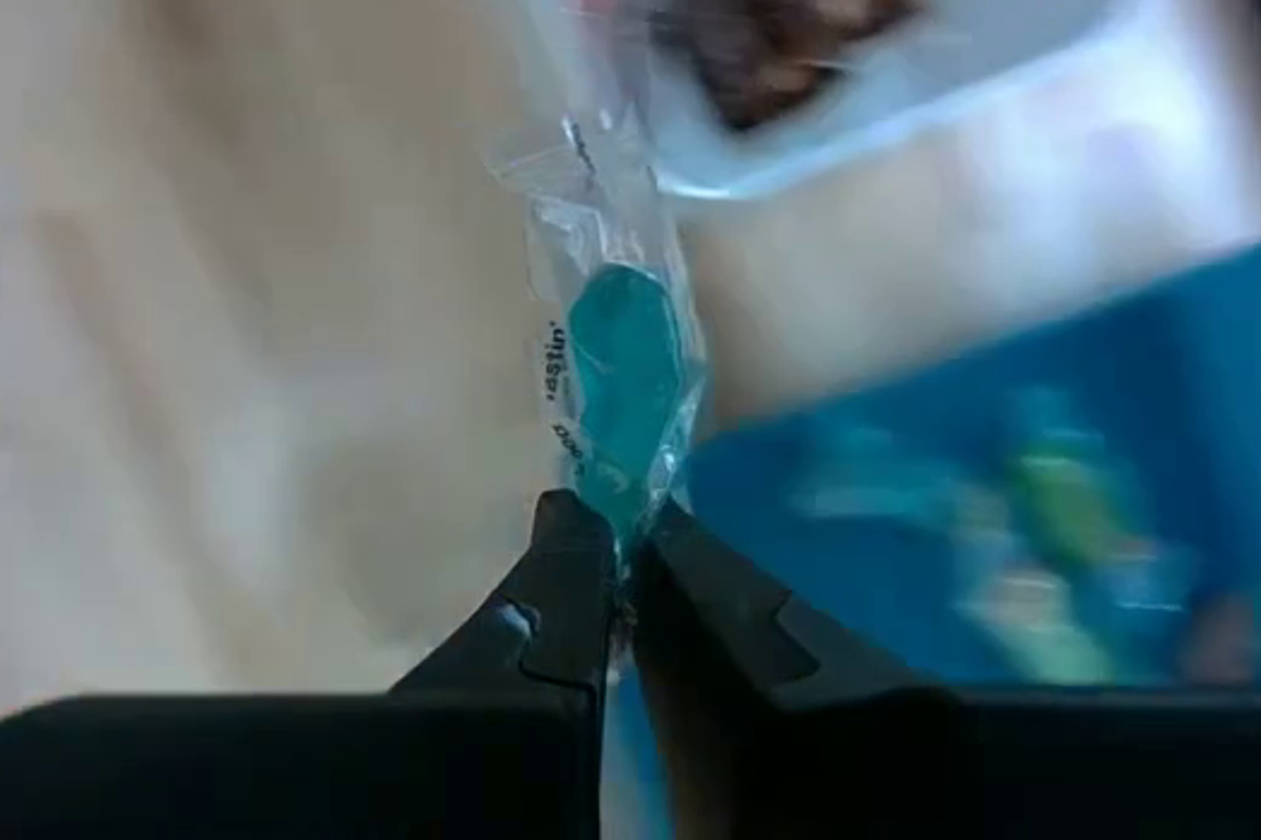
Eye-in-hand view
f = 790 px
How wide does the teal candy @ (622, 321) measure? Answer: Probably around 1.2 centimeters.
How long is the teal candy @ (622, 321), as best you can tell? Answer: Best guess, 3.5 centimeters.
